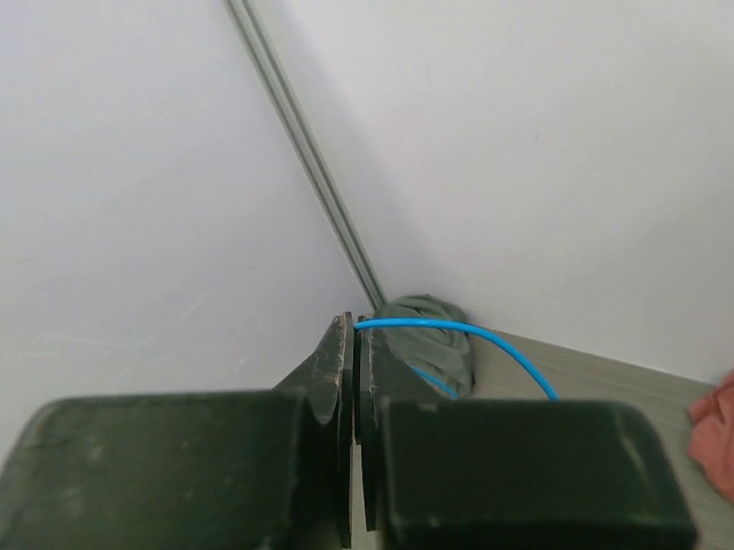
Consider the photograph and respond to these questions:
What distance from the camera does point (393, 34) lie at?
540 mm

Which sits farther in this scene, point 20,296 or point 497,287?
point 497,287

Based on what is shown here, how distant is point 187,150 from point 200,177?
0.130ft

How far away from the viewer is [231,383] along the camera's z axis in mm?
743

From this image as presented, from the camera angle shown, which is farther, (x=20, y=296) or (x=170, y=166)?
(x=170, y=166)

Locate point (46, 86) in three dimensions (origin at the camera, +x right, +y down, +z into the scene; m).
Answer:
(-0.359, -0.209, 0.494)

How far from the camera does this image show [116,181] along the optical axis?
563mm

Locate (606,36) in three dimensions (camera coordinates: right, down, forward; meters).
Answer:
(0.221, -0.222, 0.414)

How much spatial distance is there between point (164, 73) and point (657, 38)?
1.833ft

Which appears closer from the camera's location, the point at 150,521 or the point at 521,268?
the point at 150,521

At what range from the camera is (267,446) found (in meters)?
0.033

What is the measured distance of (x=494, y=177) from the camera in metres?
0.595

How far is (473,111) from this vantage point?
54.8 centimetres

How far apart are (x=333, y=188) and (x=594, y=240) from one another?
1.440 ft

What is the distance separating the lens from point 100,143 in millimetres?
543

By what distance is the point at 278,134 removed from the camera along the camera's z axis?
2.383ft

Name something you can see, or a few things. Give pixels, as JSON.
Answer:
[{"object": "blue cable", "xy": [458, 327]}]

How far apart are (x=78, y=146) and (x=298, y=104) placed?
324 millimetres
